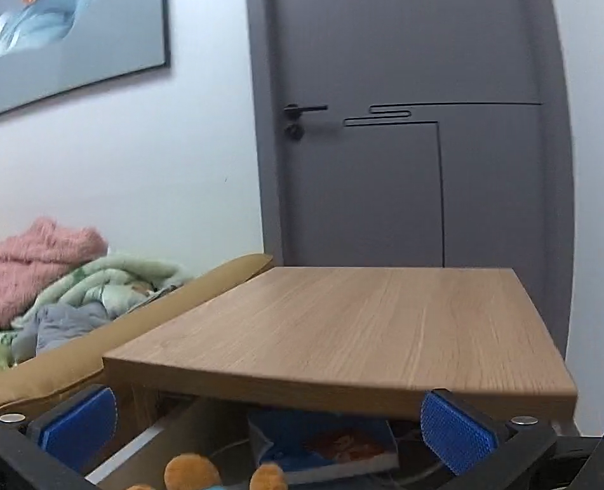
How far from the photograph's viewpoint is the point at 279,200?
141.9cm

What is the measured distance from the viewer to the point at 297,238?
1488 mm

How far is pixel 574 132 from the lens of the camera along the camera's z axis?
1.171 m

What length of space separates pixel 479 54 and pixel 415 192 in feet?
1.559

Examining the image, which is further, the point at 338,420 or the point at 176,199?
the point at 176,199

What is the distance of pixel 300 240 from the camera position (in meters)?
1.487

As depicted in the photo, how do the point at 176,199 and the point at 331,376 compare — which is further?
the point at 176,199

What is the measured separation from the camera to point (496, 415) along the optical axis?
0.299 meters

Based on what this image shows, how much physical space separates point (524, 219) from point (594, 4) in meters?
0.680

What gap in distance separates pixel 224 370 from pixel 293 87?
121.0 cm

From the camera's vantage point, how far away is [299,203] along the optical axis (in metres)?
1.471

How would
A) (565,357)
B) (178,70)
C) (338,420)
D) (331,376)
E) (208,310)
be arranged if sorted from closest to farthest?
(331,376), (338,420), (208,310), (565,357), (178,70)

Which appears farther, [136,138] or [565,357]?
[136,138]

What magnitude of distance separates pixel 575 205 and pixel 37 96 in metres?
1.868

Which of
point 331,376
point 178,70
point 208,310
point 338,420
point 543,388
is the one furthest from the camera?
point 178,70

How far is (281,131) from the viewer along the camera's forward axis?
1420 mm

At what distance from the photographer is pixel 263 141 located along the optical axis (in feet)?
4.585

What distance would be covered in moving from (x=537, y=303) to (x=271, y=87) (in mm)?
1047

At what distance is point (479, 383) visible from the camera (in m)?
0.314

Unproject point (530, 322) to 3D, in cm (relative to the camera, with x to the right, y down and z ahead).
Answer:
(23.4, 7.5, 44.1)

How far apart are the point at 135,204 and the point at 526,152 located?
49.76 inches

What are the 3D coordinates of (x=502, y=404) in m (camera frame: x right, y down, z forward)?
(0.141, 0.108, 0.297)

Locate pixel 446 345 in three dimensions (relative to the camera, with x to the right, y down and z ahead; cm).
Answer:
(12.7, 8.6, 39.5)
